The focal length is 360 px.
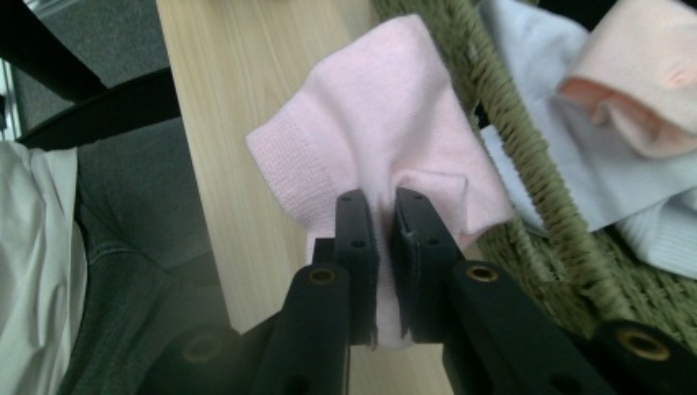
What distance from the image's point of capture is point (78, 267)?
324 millimetres

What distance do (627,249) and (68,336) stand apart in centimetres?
42.4

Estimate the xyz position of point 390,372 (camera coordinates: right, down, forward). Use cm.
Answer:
(2.7, 11.0, 22.3)

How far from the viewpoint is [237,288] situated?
24.7 centimetres

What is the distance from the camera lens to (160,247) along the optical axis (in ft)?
1.217

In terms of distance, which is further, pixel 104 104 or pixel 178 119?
pixel 104 104

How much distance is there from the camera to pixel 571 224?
11.6 centimetres

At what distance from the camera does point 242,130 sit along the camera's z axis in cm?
26.9

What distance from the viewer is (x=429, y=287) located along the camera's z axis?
7.8cm

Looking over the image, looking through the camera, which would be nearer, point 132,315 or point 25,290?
point 25,290

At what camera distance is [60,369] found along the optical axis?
0.968 ft

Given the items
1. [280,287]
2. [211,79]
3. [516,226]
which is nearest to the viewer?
[516,226]

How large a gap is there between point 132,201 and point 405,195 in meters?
0.348

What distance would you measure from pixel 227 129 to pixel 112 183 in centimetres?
17.9

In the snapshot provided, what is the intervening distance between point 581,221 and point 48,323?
14.89 inches

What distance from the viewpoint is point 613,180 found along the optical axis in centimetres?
19.9

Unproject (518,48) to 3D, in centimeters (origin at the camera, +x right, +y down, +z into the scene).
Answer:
(10.1, -8.8, 21.1)

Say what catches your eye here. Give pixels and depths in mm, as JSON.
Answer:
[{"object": "pink sock", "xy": [370, 134], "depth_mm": 115}]
